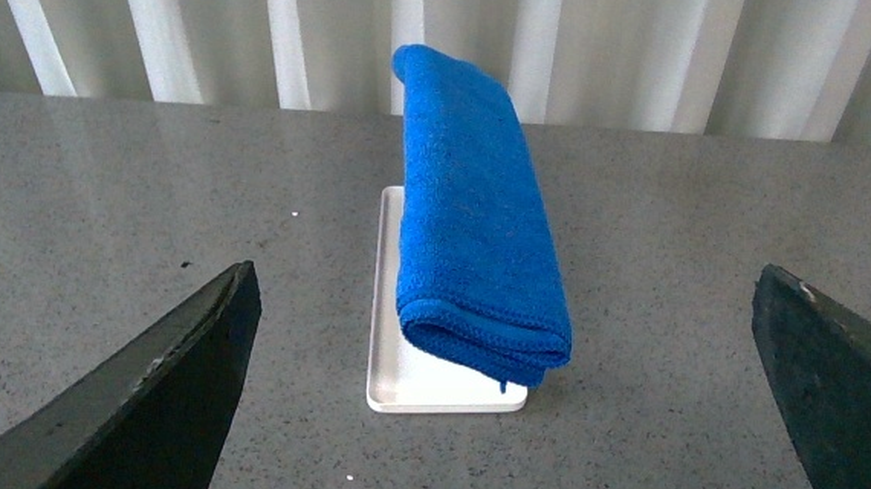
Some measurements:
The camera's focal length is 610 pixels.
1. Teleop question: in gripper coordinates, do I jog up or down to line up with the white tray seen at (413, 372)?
Down.
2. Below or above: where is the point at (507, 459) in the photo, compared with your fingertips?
Below.
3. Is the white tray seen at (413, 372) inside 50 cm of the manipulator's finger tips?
Yes.
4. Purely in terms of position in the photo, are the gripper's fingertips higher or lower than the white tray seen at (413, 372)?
Higher.
